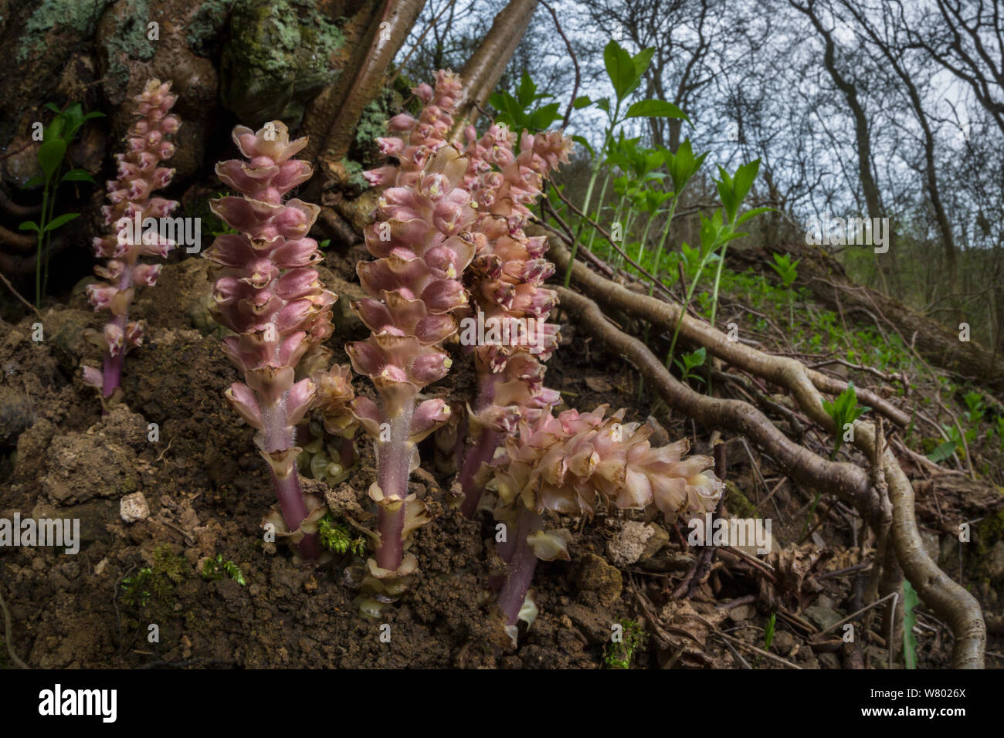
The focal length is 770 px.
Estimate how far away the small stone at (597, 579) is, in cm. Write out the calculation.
Opposite edges: (574, 566), (621, 592)
Physical size ≈ 2.2 cm
Apparent size = √((621 − 574)² + (592 − 566)²) = 54 px
Distance = focal length × physical size / apparent size = 770 × 2.2 / 54 = 31.4 cm
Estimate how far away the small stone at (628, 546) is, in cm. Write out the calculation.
Opposite edges: (641, 522), (615, 564)
Physical size ≈ 2.2 cm
Apparent size = √((641 − 615)² + (564 − 522)²) = 49 px
Distance = focal length × physical size / apparent size = 770 × 2.2 / 49 = 34.6 cm
